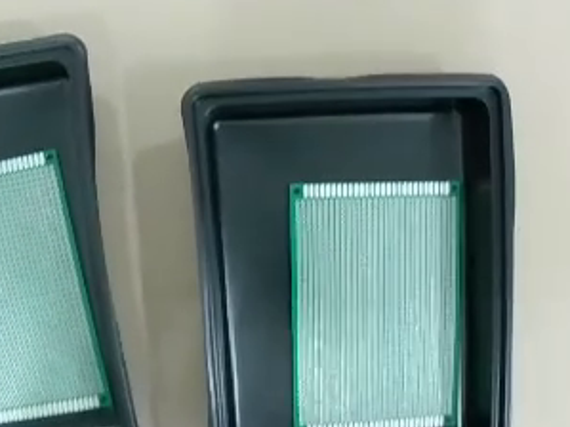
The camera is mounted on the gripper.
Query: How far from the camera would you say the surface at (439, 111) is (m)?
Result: 0.308 m
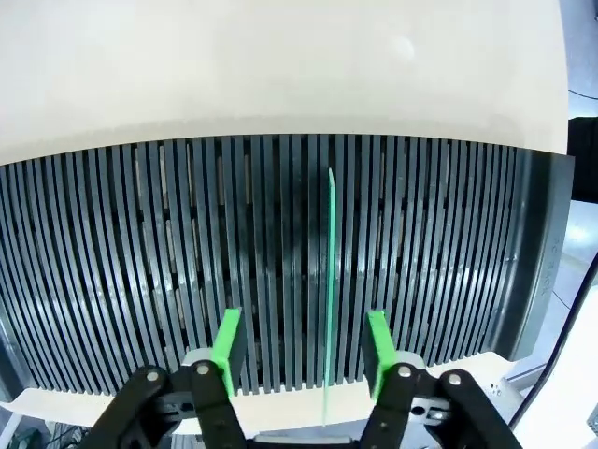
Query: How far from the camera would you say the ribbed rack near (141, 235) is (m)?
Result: 0.182 m
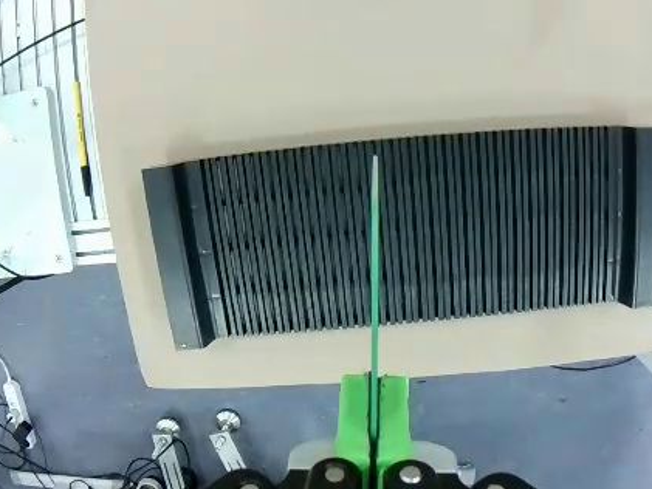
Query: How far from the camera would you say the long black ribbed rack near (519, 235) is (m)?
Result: 0.501 m
